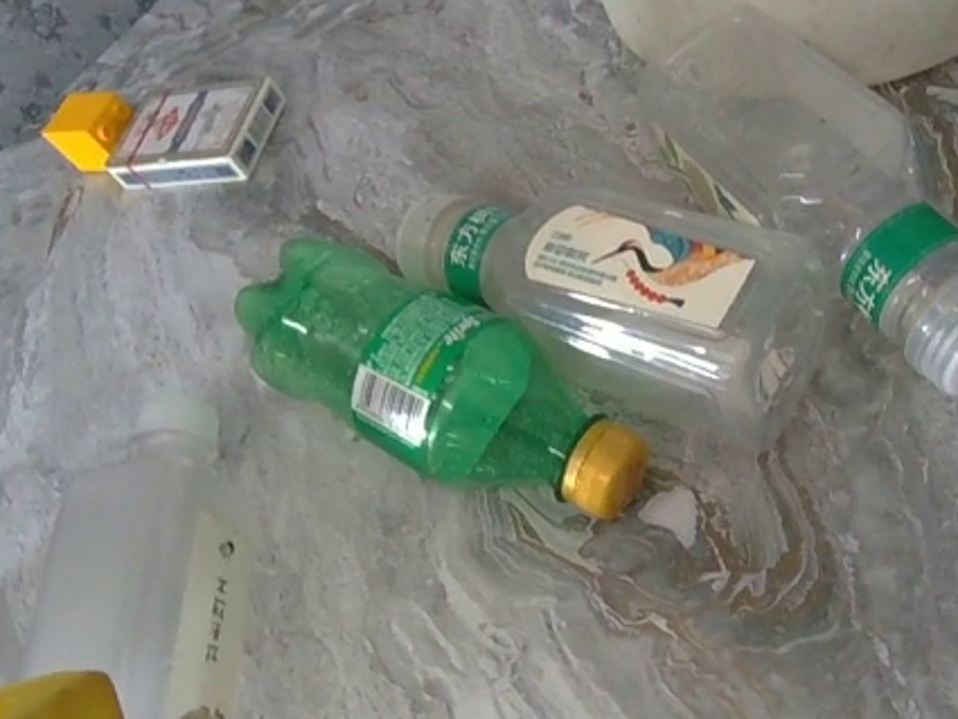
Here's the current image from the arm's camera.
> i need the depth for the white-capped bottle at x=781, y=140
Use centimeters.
28.9 cm
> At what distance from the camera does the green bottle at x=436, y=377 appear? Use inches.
11.2 in
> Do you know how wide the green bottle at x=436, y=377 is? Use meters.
0.057 m
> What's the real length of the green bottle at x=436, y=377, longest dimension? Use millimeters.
159 mm
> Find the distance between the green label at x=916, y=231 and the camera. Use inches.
10.4 in
